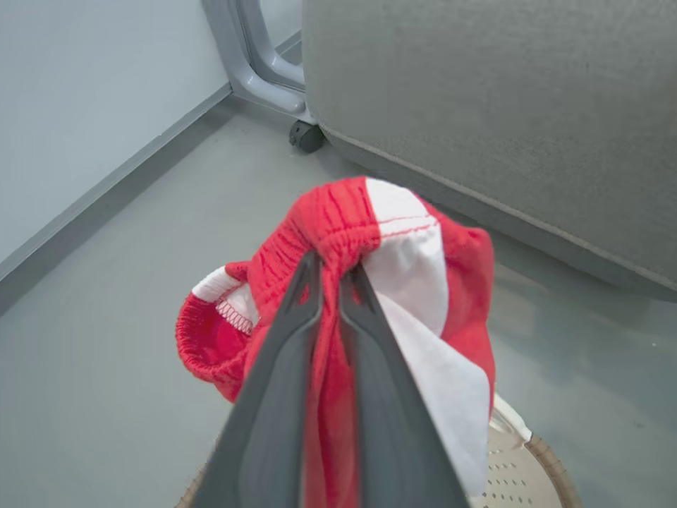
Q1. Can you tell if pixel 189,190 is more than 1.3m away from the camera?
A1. no

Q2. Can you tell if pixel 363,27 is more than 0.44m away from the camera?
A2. no

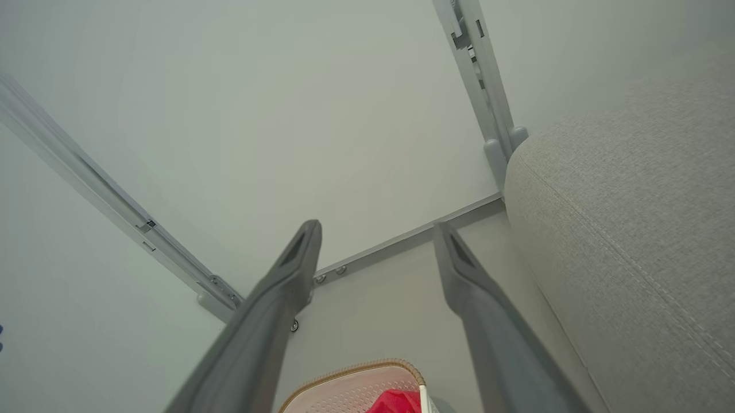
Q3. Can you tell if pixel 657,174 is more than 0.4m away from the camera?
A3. no

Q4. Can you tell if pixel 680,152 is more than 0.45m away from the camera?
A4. no

